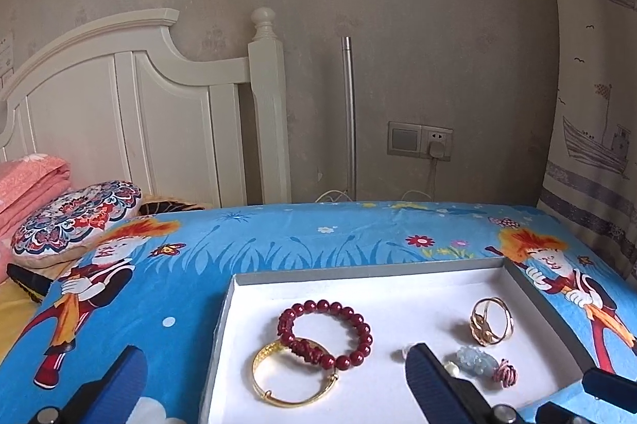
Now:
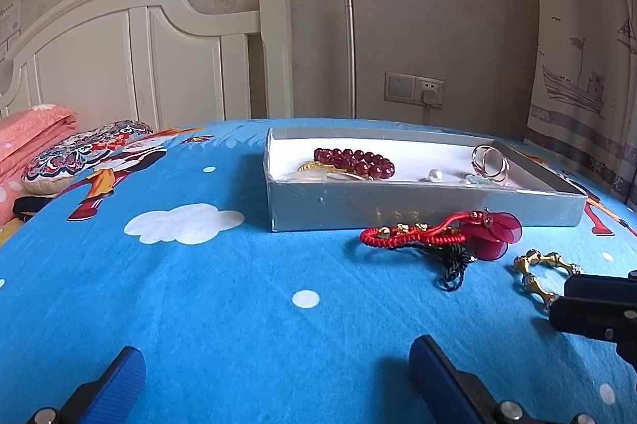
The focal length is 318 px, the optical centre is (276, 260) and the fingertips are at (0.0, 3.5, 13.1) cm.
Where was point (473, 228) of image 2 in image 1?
out of view
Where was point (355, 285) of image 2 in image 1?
out of view
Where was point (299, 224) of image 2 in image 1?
out of view
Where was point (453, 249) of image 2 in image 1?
out of view
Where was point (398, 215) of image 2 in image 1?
out of view
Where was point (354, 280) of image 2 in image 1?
out of view
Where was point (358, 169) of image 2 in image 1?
[322, 363]
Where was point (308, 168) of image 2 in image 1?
[265, 356]
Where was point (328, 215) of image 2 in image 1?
out of view
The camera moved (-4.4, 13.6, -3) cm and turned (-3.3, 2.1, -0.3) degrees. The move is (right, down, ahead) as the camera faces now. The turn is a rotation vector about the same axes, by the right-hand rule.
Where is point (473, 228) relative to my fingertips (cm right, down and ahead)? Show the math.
In image 1: out of view, so can't triangulate
Depth ≈ 16.3 cm
Right of the camera ≈ 11.7 cm
Down from the camera ≈ -1.9 cm
From the fingertips = (right, down, depth) - fingertips = (11.7, -1.9, 16.3) - (0.0, 3.5, 13.1) = (11.7, -5.4, 3.2) cm
Is that point where the fingertips would close? no
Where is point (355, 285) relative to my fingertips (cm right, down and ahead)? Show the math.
In image 1: out of view, so can't triangulate
Depth ≈ 15.4 cm
Right of the camera = (x - centre x) * depth / focal length = (355 - 276) * 15.4 / 318 = 3.8 cm
Down from the camera = (y - centre y) * depth / focal length = (285 - 260) * 15.4 / 318 = 1.2 cm
From the fingertips = (right, down, depth) - fingertips = (3.8, 1.2, 15.4) - (0.0, 3.5, 13.1) = (3.8, -2.3, 2.3) cm
Is that point where the fingertips would close? no
